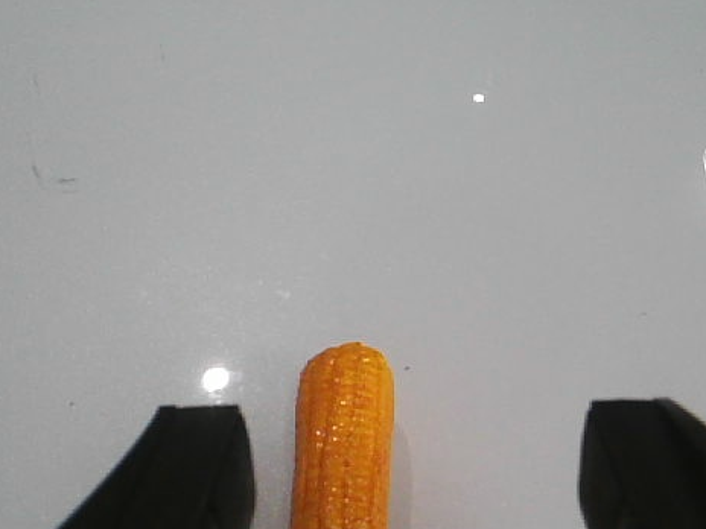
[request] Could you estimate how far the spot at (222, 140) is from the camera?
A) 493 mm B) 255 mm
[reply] A
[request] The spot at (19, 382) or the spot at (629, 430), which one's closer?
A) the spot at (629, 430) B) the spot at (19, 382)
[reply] A
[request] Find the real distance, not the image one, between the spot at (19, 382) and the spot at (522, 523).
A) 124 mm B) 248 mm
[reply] B
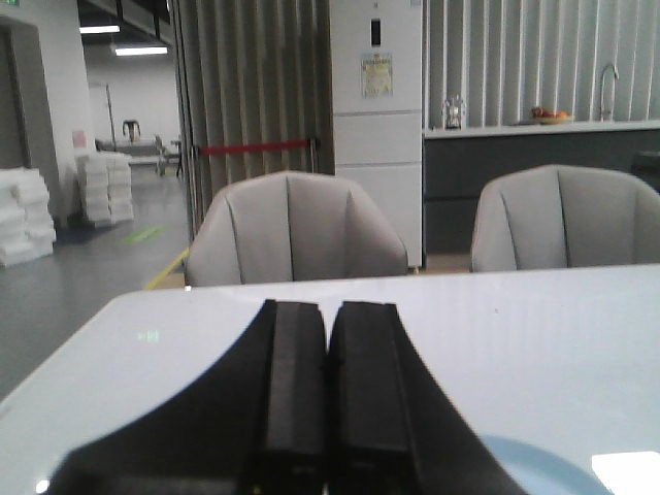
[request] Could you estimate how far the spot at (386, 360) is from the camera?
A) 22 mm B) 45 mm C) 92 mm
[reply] C
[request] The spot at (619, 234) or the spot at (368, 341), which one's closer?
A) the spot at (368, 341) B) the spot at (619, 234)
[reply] A
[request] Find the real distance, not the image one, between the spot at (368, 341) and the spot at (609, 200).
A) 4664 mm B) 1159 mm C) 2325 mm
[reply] B
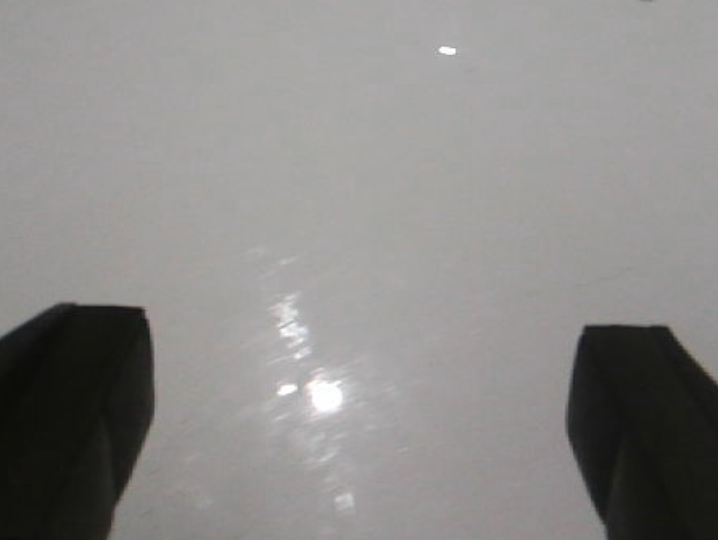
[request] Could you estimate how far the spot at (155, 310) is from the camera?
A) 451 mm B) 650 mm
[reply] A
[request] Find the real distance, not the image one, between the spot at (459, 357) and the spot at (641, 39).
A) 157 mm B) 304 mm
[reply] B
